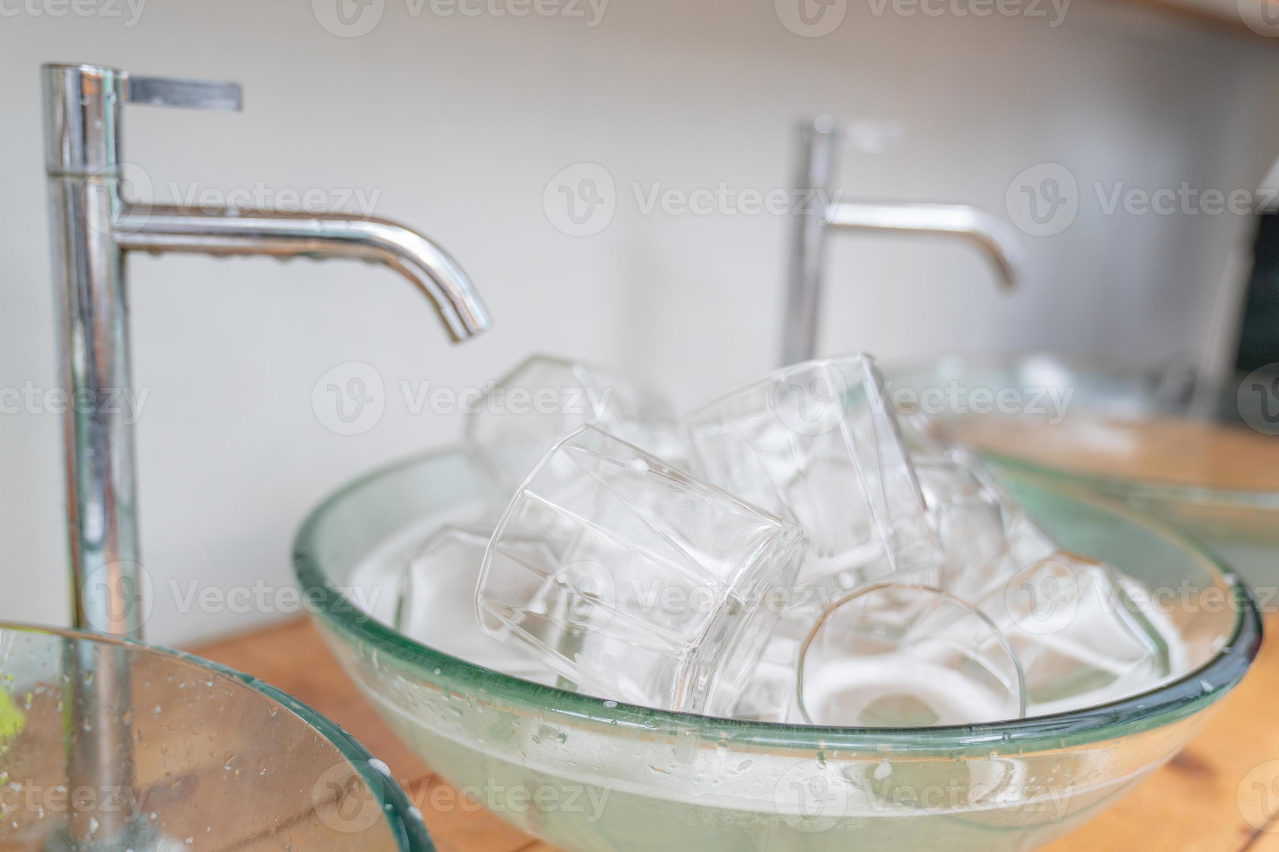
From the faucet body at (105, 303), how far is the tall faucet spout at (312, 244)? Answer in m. They're about 0.081 metres apart.
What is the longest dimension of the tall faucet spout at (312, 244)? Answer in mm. Best guess, 137 millimetres.
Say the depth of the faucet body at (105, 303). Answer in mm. Roughly 601 millimetres.
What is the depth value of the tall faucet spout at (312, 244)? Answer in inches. Looks like 23.6 inches.
